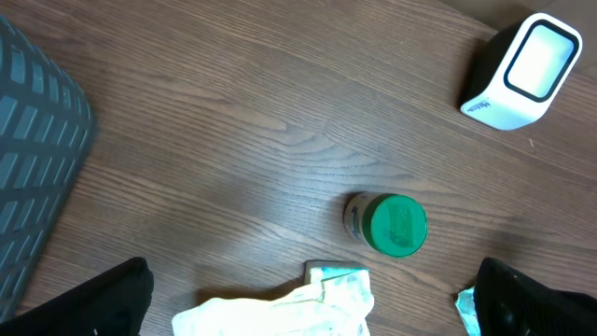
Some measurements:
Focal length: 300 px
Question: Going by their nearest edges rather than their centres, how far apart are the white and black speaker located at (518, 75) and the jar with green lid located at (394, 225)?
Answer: 17.5cm

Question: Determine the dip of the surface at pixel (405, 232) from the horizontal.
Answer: 1 degree

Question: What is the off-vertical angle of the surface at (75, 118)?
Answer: 7 degrees

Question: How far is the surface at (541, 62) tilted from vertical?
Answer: 73 degrees

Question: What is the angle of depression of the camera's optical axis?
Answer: 79 degrees

